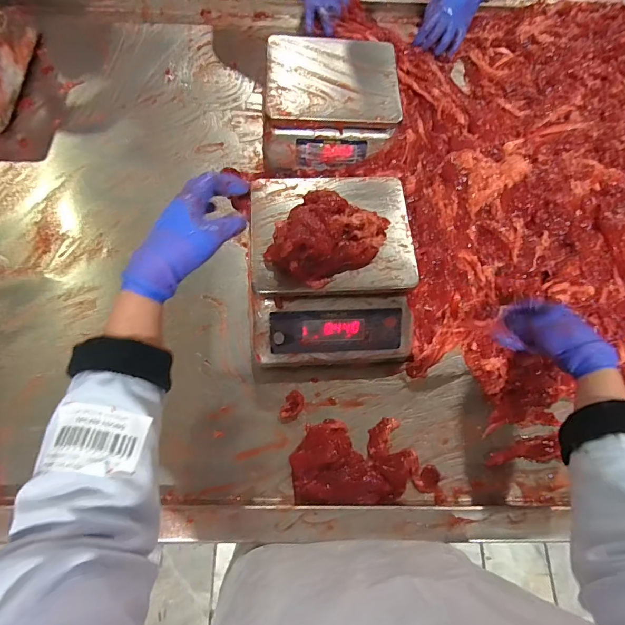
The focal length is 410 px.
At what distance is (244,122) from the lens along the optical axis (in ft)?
2.570

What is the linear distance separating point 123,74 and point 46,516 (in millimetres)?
835

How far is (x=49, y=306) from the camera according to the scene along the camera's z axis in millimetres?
623

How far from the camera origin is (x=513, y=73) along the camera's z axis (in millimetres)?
817

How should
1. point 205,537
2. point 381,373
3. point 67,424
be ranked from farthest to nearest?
point 381,373 > point 205,537 > point 67,424

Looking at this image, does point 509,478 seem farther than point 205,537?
Yes

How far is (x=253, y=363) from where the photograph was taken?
59.3 centimetres

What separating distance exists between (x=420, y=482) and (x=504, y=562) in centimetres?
95.8

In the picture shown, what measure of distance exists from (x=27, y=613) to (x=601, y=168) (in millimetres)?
872

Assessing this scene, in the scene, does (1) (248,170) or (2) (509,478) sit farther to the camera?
(1) (248,170)

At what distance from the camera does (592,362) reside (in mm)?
458

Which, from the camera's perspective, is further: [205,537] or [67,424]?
[205,537]

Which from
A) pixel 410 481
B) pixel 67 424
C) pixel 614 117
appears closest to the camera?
pixel 67 424

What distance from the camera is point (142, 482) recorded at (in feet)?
1.014

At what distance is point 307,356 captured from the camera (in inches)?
22.46

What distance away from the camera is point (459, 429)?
1.874ft

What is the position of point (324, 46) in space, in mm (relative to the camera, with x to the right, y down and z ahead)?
(21, -456, 697)

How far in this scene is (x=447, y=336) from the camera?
2.029 feet

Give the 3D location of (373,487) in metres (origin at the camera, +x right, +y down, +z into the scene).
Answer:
(0.078, 0.221, 0.514)

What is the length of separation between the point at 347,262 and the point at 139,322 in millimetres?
274

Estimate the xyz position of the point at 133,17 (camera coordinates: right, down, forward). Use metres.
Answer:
(-0.377, -0.622, 0.856)

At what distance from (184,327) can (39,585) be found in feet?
1.319

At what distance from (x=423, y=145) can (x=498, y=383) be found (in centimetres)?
42.1
